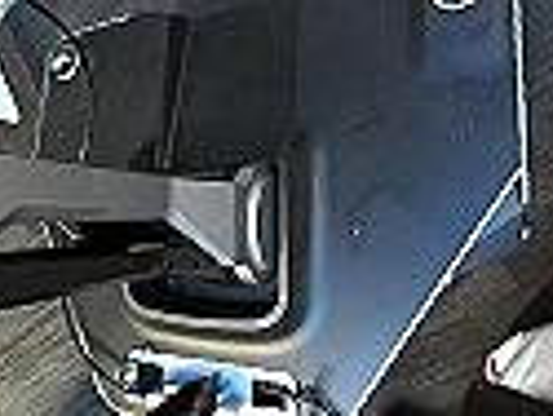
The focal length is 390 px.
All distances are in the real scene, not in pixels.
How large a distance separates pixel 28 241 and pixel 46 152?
51.0 centimetres

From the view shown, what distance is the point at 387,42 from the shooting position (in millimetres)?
418

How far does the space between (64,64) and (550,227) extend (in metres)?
0.802

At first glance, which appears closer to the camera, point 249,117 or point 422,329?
point 249,117

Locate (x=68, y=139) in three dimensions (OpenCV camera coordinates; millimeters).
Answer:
(-318, -105, 592)

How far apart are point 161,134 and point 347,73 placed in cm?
26.5

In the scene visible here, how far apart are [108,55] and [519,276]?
727mm

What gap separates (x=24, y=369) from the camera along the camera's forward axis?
99.9 cm

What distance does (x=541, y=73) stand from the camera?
62.0cm

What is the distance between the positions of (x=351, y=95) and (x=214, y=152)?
193 millimetres

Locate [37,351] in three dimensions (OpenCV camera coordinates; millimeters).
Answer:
(-612, 369, 982)

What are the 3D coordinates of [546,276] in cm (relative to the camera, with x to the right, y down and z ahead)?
(42.6, 10.8, 60.4)

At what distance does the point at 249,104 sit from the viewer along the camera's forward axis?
1.649 ft

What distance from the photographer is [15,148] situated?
1.038 meters

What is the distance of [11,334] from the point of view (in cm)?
102.6

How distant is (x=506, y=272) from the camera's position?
623mm

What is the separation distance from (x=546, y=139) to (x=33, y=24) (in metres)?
1.239

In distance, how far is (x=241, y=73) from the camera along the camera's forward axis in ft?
1.710

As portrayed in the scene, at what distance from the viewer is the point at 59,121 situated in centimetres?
60.1
